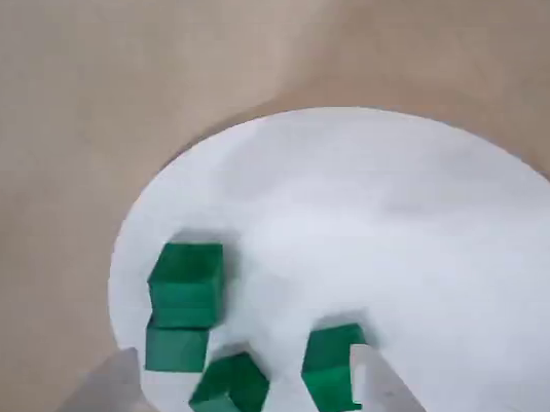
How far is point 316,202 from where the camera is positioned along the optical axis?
119 millimetres

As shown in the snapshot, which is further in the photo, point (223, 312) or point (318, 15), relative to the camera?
point (223, 312)

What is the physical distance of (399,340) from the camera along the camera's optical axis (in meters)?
0.136

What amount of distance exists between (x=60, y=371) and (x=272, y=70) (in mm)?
181

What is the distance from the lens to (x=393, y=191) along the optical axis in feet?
0.373

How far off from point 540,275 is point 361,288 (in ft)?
0.181

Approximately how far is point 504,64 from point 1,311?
224 millimetres

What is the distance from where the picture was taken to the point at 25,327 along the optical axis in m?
0.168

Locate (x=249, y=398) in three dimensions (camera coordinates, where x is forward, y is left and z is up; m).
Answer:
(0.140, 0.010, -0.078)

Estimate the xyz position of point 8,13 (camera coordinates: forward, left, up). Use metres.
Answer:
(0.115, 0.086, 0.062)

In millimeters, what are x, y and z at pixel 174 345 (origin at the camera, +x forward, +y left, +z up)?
(125, 36, -50)

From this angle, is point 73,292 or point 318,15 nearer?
point 318,15

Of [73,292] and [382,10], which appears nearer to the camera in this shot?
[382,10]

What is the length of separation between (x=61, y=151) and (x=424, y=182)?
0.413ft

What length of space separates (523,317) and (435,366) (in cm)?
3.6

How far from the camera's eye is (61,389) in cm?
18.4

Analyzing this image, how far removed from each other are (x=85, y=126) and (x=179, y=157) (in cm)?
3.8

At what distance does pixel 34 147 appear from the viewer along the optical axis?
0.131 metres

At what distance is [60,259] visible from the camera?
14.9 centimetres

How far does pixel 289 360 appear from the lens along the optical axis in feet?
0.487

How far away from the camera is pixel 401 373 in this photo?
0.142 metres
